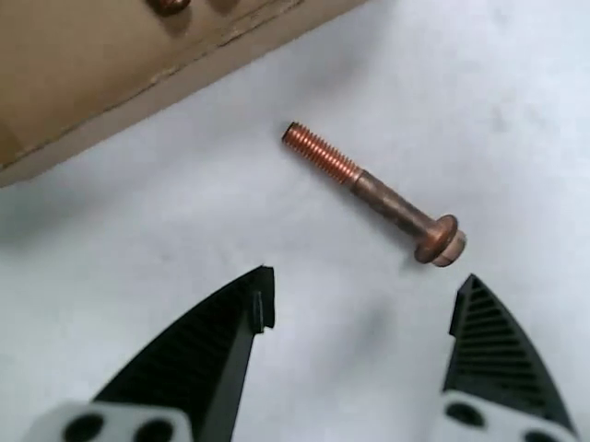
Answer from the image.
The cardboard box at (110, 73) and pixel (558, 306) sit about 185 millimeters from each other.
The estimated distance from pixel (535, 160) to pixel (394, 423) is 125 millimeters.
From pixel (29, 67) to pixel (442, 269) it is 159 millimeters.
From where the picture was taken, the cardboard box at (110, 73) is about 135 millimeters away.
